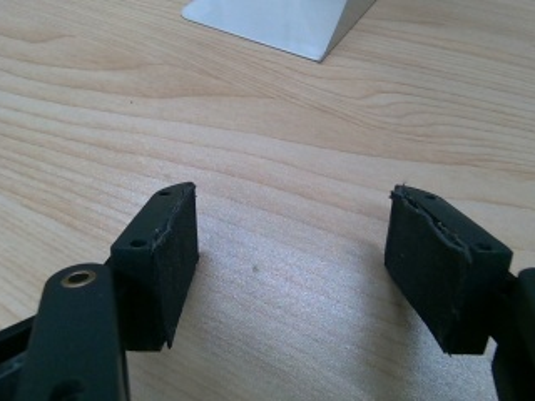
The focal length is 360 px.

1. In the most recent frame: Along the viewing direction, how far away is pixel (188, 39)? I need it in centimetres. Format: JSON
{"answer_cm": 17.5}
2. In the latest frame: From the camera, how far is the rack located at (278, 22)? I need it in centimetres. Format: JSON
{"answer_cm": 17.9}
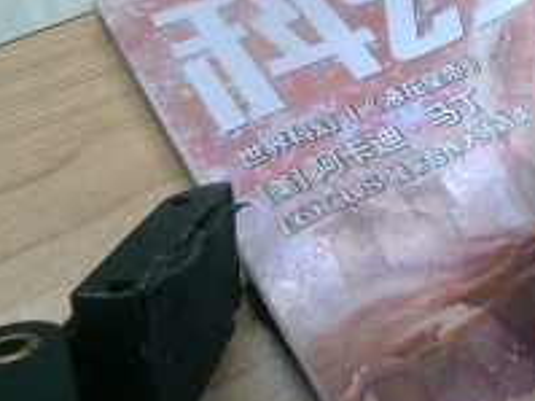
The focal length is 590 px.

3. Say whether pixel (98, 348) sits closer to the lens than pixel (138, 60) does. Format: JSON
{"answer": true}
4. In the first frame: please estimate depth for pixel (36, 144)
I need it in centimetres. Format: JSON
{"answer_cm": 13.2}
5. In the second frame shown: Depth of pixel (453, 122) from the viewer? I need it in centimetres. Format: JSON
{"answer_cm": 12.3}
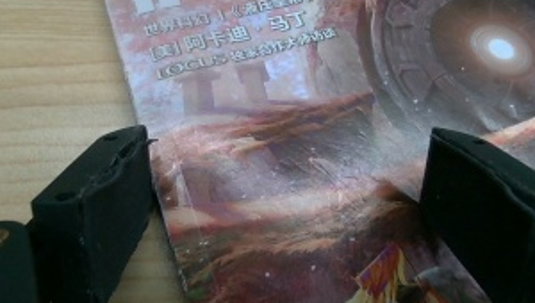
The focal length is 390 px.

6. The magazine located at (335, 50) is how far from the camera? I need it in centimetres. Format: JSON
{"answer_cm": 13.0}
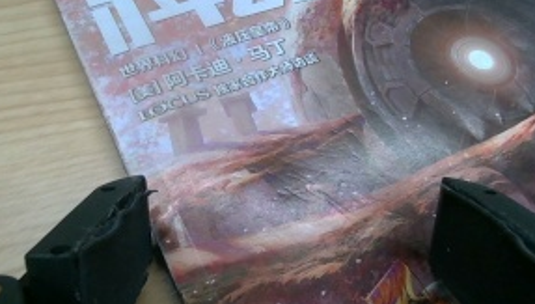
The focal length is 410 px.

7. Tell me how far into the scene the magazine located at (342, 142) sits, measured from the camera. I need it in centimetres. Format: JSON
{"answer_cm": 11.2}
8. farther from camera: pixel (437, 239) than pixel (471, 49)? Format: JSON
{"answer": false}
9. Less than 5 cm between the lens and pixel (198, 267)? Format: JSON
{"answer": false}
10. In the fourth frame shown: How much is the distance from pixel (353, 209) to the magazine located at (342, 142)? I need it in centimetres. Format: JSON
{"answer_cm": 2.1}
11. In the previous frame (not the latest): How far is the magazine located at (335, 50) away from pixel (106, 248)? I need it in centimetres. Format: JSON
{"answer_cm": 9.5}
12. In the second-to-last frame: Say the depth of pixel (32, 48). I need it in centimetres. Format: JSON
{"answer_cm": 12.1}
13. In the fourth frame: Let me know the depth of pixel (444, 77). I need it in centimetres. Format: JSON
{"answer_cm": 13.5}
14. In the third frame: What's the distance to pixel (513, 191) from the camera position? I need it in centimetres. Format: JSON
{"answer_cm": 7.0}
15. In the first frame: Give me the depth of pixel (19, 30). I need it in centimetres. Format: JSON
{"answer_cm": 17.7}
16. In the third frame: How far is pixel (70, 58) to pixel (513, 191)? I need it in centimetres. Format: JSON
{"answer_cm": 12.4}
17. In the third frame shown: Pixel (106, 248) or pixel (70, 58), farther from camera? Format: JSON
{"answer": "pixel (70, 58)"}
